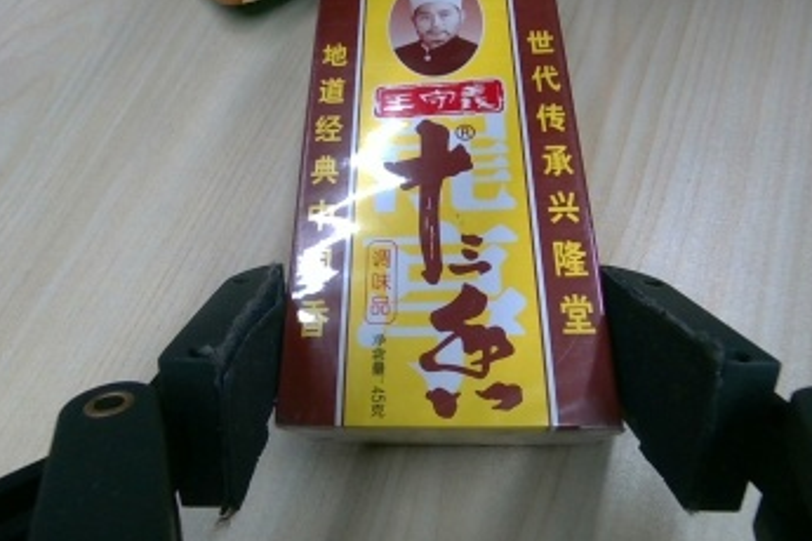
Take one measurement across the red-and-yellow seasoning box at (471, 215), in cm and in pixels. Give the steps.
Actual size ~ 5.5 cm
Edge pixels: (297, 215), (589, 215)
Size in pixels = 589 - 297 = 292 px
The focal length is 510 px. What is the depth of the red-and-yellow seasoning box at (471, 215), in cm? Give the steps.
Depth = focal length * actual size / size in pixels = 510 * 5.5 / 292 = 9.6 cm
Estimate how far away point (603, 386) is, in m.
0.075
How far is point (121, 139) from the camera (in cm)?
14.8
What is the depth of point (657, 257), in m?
0.118
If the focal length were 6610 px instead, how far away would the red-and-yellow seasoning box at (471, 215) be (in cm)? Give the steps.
Depth = focal length * actual size / size in pixels = 6610 * 5.5 / 292 = 124.5 cm
